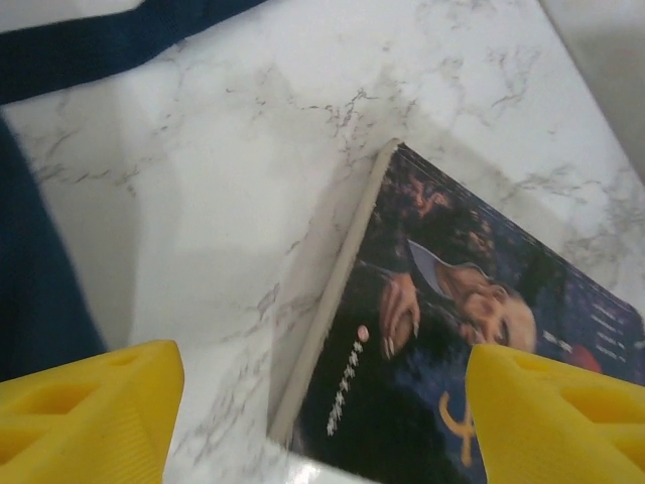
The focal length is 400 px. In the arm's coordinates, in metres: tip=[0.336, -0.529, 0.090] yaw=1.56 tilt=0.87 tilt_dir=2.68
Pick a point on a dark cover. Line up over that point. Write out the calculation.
Dark cover: at (444, 262)
Spot straight below the gripper: (243, 352)
Gap right in the picture ~ 0.093 m
Gap up in the picture ~ 0.042 m
Picture right, in the arm's axes = (cos(yaw), sin(yaw)) = (cos(1.56), sin(1.56)) = (0.011, 1.000)
Picture up, in the arm's axes = (-sin(yaw), cos(yaw)) = (-1.000, 0.011)
Move = gap right * picture right + gap up * picture up = 0.093 * (0.011, 1.000) + 0.042 * (-1.000, 0.011) = (-0.041, 0.093) m
Goal = tip + move = (0.336, -0.529) + (-0.041, 0.093) = (0.295, -0.436) m
Length of the move = sqrt((-0.041)**2 + 0.093**2) = 0.102 m
Lined up before the move (within 0.02 m)? 0.102 >= 0.02, so no
